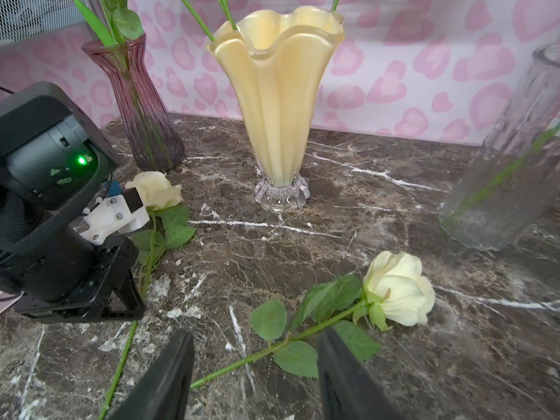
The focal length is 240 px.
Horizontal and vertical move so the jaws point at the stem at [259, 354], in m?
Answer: 0.008 m to the right and 0.157 m down.
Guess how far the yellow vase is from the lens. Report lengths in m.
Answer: It's roughly 0.238 m from the lens.
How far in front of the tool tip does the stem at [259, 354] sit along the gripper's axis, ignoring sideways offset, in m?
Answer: That'd be 0.099 m.
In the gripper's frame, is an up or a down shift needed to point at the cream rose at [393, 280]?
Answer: You'd move down.
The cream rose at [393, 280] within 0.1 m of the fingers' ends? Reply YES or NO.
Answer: NO
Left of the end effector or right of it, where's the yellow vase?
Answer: Right, no doubt.
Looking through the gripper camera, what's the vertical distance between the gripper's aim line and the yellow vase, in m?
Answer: A correction of 0.105 m up.
